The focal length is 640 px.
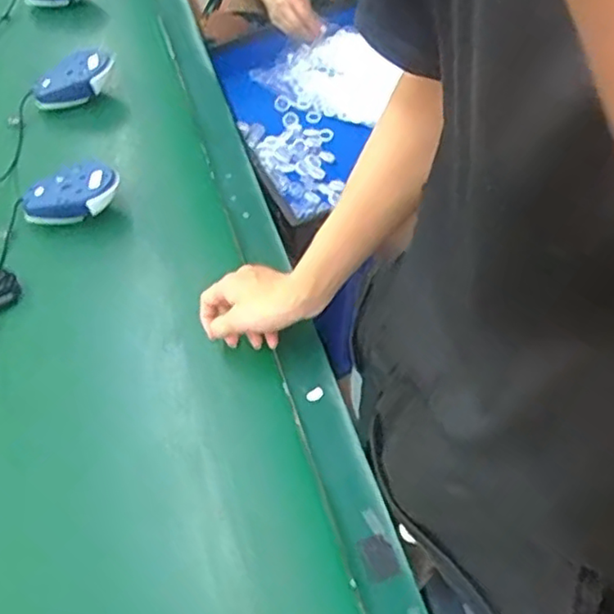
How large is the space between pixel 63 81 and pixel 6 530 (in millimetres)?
567

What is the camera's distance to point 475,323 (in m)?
0.315

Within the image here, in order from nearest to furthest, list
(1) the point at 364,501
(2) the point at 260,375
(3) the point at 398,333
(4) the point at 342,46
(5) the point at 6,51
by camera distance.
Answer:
(3) the point at 398,333 < (1) the point at 364,501 < (2) the point at 260,375 < (5) the point at 6,51 < (4) the point at 342,46

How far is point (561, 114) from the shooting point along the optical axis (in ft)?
0.742

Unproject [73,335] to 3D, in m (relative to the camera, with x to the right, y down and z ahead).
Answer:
(-0.257, 0.031, 0.686)

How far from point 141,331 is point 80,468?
15.3cm

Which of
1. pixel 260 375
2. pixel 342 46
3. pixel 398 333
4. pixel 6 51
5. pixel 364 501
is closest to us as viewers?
pixel 398 333

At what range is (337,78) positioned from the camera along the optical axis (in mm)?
1141

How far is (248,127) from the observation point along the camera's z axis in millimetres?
1064

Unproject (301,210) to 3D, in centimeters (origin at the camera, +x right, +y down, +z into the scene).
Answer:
(-0.9, -15.2, 99.3)

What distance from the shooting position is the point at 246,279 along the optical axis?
0.640 m

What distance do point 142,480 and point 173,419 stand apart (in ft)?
0.215

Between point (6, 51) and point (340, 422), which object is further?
point (6, 51)

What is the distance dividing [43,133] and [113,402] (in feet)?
1.334

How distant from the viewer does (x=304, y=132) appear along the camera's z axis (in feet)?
3.541

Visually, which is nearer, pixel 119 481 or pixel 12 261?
pixel 119 481

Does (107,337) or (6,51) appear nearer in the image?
(107,337)

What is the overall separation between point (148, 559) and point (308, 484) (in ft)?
0.533

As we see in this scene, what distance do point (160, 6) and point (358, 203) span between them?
66.6 cm

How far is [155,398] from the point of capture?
0.659 m

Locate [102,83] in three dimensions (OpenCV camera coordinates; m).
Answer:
(-0.284, -0.312, 0.855)

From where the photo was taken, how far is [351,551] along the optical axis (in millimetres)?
571

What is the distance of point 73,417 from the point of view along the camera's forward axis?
0.648 metres
